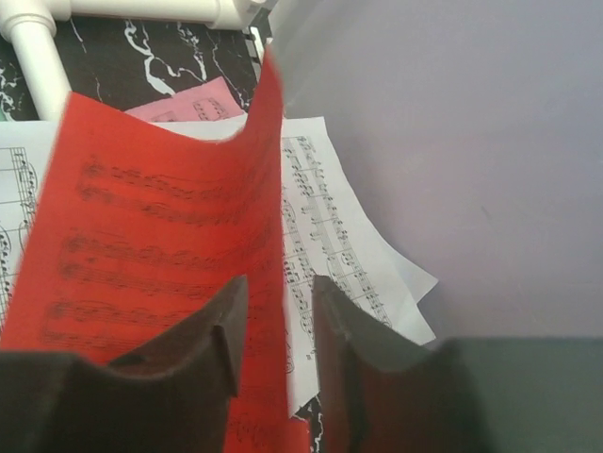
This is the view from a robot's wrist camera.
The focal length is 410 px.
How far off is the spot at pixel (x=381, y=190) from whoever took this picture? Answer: 35.1 cm
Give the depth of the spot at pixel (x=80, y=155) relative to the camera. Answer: 23.1 cm
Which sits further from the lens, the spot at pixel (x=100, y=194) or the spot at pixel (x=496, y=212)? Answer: the spot at pixel (x=496, y=212)
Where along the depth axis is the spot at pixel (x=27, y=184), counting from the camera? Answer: 22.3 cm
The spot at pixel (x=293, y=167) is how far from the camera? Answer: 34.6 cm
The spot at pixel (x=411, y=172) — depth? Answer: 32.7 cm
